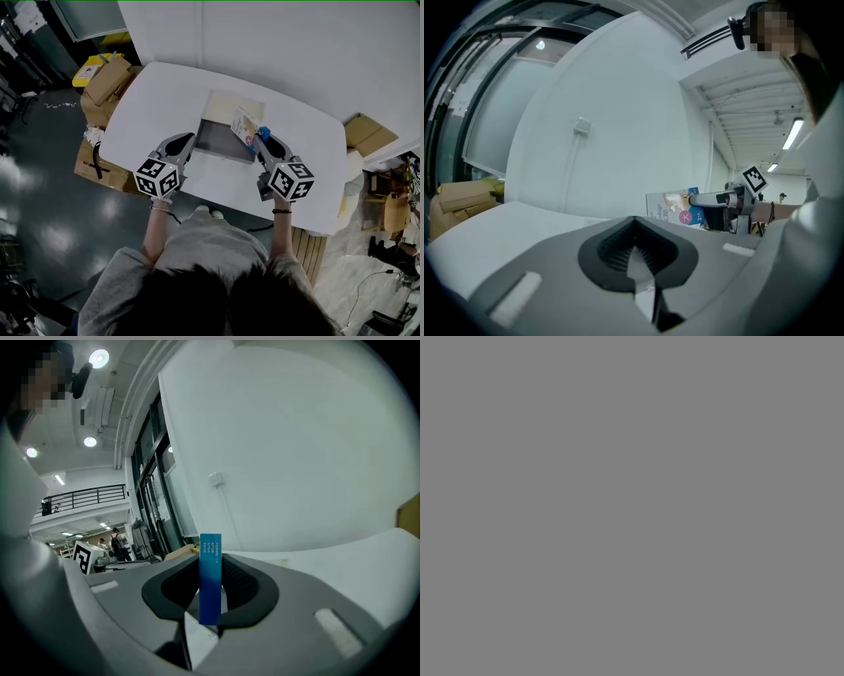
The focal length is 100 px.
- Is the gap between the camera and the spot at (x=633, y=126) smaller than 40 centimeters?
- No.
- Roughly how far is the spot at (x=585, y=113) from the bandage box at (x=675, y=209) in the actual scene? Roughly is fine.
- Approximately 69 centimeters.
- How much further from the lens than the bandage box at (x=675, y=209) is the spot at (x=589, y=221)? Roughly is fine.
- Approximately 12 centimeters.
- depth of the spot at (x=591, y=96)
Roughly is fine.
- Approximately 55 centimeters.
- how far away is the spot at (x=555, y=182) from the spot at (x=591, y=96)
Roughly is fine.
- Approximately 60 centimeters.
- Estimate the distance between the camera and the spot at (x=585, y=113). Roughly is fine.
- Approximately 55 centimeters.
